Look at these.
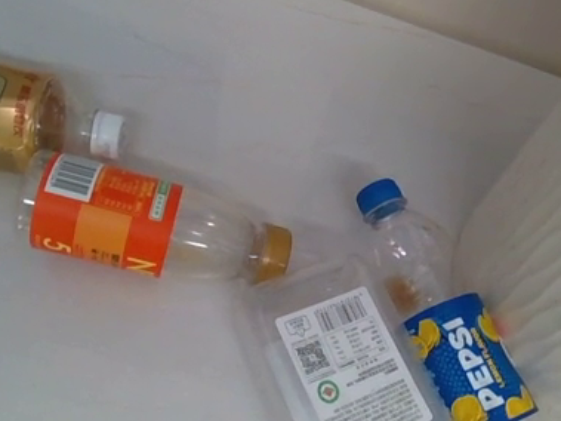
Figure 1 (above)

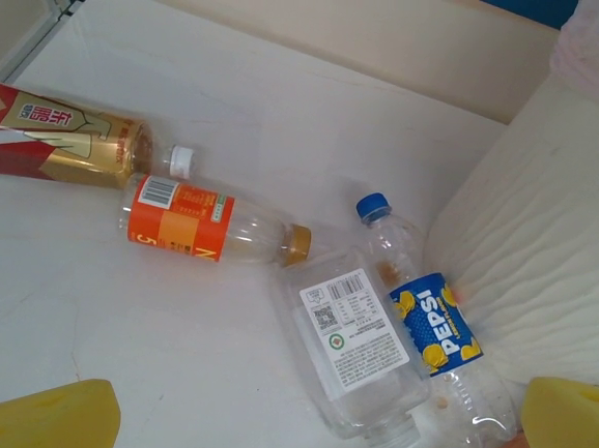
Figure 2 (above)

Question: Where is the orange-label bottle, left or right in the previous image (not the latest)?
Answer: Left

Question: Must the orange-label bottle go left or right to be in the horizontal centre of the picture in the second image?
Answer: Right

